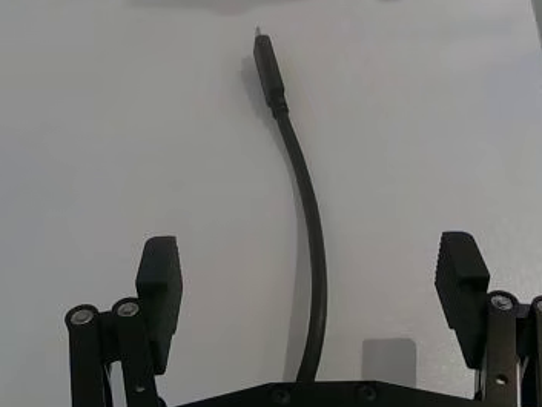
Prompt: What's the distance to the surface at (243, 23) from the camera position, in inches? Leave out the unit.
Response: 11.0

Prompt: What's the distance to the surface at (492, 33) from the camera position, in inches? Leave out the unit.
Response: 10.7

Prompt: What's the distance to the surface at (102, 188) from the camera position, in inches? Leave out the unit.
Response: 8.9

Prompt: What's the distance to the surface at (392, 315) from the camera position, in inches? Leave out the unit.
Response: 7.5

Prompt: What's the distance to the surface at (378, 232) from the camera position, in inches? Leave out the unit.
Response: 8.3

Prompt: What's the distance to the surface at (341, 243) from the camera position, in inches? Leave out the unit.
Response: 8.2

